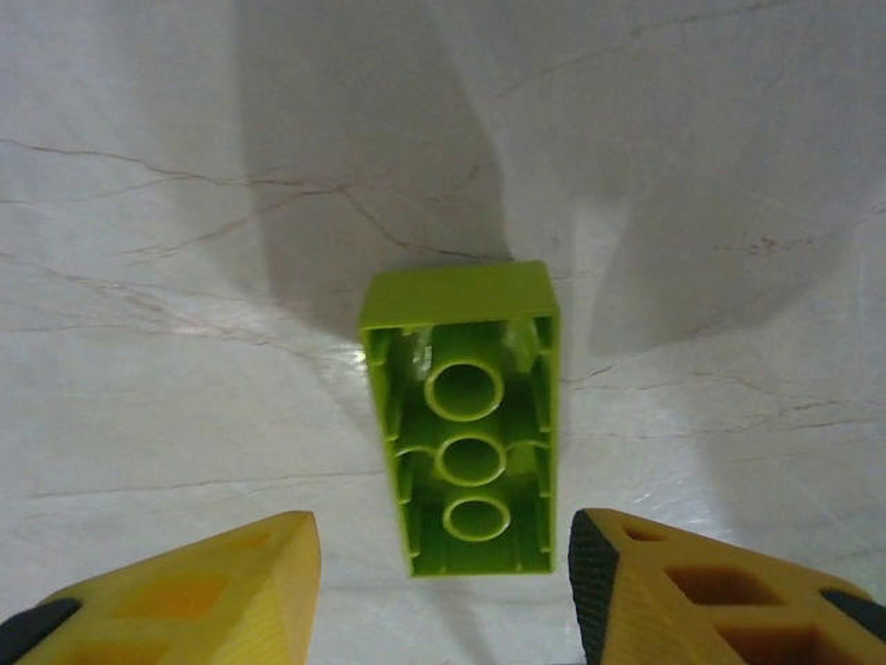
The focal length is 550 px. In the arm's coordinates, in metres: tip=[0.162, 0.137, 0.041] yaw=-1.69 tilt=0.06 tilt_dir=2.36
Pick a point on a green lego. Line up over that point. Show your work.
Green lego: pixel (471, 437)
Going straight down, the gripper lands at: (447, 484)
Gap right in the image: about 0.005 m
Gap up in the image: about 0.013 m
Image right, in the arm's axes = (cos(yaw), sin(yaw)) = (cos(-1.69), sin(-1.69)) = (-0.119, -0.993)
Image up, in the arm's axes = (-sin(yaw), cos(yaw)) = (0.993, -0.119)
Move = gap right * image right + gap up * image up = 0.005 * (-0.119, -0.993) + 0.013 * (0.993, -0.119) = (0.012, -0.007) m
Target = tip + move = (0.162, 0.137) + (0.012, -0.007) = (0.174, 0.130) m
Length of the move = sqrt(0.012^2 + (-0.007)^2) = 0.014 m
Lined up to begin with (within 0.02 m)? 0.014 < 0.02, so yes
